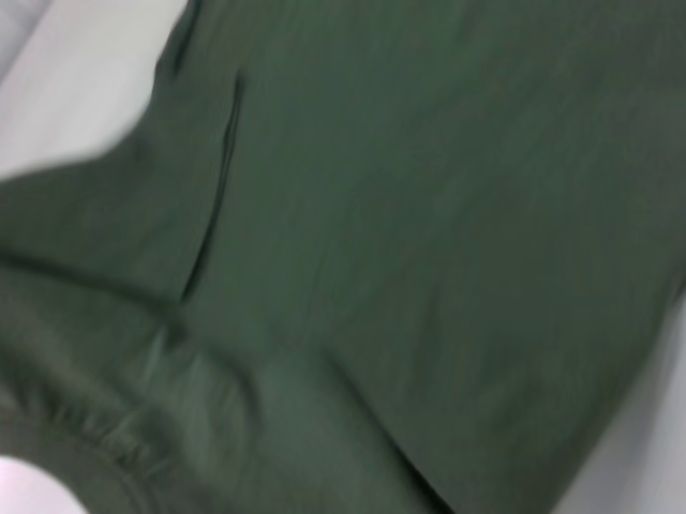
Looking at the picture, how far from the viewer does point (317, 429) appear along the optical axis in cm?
34.2

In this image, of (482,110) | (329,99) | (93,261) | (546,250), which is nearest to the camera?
(546,250)

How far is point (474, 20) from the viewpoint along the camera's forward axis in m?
0.392

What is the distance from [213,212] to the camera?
0.462 m

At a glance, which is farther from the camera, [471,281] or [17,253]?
[17,253]

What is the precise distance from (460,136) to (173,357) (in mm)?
228

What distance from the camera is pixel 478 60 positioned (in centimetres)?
38.2

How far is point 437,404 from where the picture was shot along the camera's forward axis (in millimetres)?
310

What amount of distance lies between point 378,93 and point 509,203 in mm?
129

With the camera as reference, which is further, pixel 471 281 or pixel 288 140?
pixel 288 140

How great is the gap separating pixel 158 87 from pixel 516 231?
1.240ft

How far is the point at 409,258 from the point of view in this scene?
354 mm

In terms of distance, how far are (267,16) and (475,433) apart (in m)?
0.379

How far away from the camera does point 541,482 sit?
0.934 feet

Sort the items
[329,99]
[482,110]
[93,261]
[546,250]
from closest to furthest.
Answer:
[546,250]
[482,110]
[329,99]
[93,261]

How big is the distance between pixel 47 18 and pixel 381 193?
648 millimetres

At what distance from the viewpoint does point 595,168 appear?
1.035ft

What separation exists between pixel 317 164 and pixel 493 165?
0.123 m

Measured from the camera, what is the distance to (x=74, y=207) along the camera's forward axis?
56.3 cm

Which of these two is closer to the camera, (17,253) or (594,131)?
(594,131)

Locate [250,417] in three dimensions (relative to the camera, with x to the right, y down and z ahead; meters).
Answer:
(-0.056, 0.089, 0.368)

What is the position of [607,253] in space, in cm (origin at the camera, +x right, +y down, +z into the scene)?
(11.8, -0.3, 29.9)

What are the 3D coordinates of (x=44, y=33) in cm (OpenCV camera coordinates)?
(-37.4, -27.7, 80.5)
